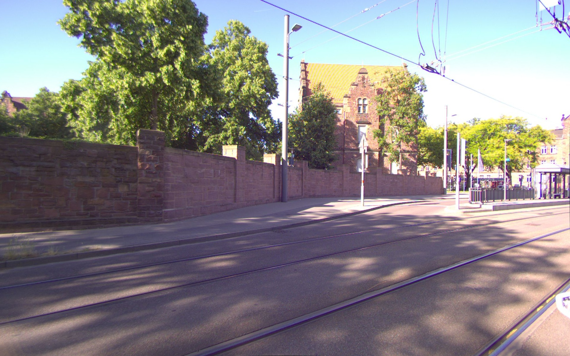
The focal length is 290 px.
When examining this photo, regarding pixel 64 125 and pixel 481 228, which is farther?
pixel 64 125

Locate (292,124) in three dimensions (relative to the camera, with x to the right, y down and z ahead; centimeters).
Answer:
(52, -503, 2726)

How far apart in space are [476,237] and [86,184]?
35.3 ft

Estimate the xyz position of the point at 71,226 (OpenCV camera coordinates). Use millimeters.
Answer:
(-5767, 1192, 7833)

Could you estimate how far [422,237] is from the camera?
26.1ft

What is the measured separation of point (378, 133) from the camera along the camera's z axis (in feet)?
130

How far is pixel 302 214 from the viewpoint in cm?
1136

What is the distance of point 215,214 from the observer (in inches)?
419

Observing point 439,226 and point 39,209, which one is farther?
point 439,226

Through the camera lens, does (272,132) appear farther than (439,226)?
Yes

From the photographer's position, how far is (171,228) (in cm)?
810

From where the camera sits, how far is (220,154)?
39.3 feet

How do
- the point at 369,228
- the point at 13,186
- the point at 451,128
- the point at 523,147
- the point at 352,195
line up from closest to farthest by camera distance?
the point at 13,186 < the point at 369,228 < the point at 352,195 < the point at 523,147 < the point at 451,128

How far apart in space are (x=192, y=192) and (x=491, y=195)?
22.3 m

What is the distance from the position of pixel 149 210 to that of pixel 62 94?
12.7m

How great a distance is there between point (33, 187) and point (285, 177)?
12.9 metres

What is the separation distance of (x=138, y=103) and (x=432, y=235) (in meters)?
17.4

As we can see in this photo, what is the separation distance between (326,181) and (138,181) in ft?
53.3

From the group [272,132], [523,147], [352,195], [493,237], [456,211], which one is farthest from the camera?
[523,147]

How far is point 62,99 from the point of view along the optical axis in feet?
53.3

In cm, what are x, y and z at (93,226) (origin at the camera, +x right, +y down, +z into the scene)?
(-536, 123, 810)

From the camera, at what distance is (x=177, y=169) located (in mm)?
9719

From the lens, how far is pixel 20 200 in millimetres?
7341
